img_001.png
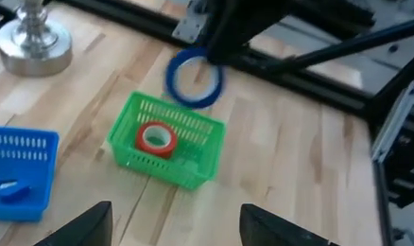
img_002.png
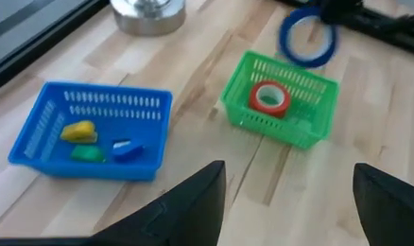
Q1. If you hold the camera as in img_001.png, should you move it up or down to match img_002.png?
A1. down

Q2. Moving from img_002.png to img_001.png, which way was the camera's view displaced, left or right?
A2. right

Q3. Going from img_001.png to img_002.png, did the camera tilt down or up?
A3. down

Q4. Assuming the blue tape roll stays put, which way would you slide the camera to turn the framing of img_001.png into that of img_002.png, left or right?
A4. left

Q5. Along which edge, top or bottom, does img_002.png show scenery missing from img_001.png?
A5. bottom

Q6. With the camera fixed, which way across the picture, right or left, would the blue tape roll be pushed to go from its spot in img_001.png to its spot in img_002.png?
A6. right

